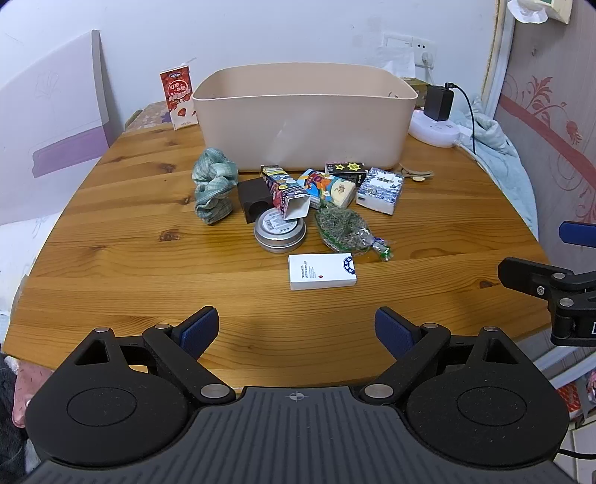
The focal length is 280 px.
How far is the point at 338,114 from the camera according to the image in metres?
0.294

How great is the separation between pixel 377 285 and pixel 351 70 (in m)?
0.386

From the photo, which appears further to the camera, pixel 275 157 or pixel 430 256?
pixel 275 157

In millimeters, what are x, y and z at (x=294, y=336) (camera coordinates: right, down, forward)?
(-3, 74, 218)

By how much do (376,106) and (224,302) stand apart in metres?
0.269

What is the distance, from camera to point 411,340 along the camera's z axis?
98 millimetres

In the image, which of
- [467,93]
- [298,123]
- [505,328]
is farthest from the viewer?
[467,93]

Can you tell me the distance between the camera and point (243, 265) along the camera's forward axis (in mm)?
268

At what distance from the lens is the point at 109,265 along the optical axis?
26.6cm

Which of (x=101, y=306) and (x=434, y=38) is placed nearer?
(x=101, y=306)

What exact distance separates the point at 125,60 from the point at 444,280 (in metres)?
0.876

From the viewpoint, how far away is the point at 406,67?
1.779 feet

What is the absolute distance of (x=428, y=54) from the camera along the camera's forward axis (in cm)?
58.9

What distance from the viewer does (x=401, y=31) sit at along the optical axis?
55.5cm

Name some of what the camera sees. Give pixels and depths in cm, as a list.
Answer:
- wooden table [149,261]: 27.2 cm
- blue-white tissue pack [380,190]: 31.0 cm
- round tin [279,233]: 26.8 cm
- white box [322,272]: 24.3 cm
- beige plastic bin [304,115]: 29.5 cm
- green cloth [214,190]: 26.7 cm

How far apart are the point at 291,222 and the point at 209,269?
9.4cm

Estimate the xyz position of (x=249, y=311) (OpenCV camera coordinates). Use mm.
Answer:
(-42, 57, 234)

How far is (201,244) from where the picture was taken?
0.287 meters
